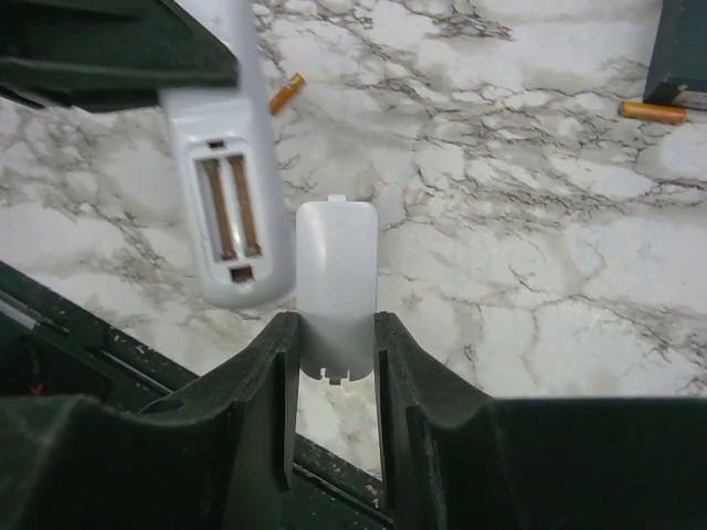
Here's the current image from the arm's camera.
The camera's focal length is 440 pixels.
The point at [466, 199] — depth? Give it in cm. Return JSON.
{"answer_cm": 35.4}
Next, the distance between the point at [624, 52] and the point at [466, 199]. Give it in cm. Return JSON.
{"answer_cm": 16.9}
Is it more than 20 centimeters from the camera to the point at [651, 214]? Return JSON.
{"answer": true}
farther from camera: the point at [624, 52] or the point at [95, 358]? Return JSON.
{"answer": "point at [95, 358]"}
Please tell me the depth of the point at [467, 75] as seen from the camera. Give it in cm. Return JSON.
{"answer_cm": 36.5}
